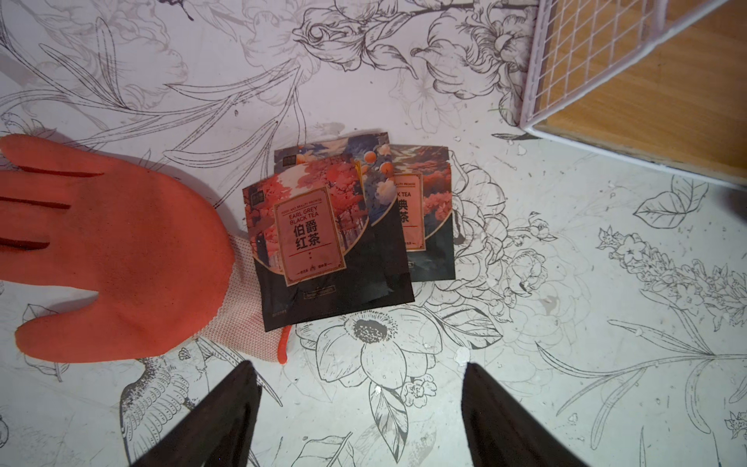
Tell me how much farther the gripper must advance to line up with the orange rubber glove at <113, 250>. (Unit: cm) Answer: About 7.4 centimeters along the axis.
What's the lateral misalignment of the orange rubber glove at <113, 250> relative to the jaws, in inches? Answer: It's 5.9 inches to the left.
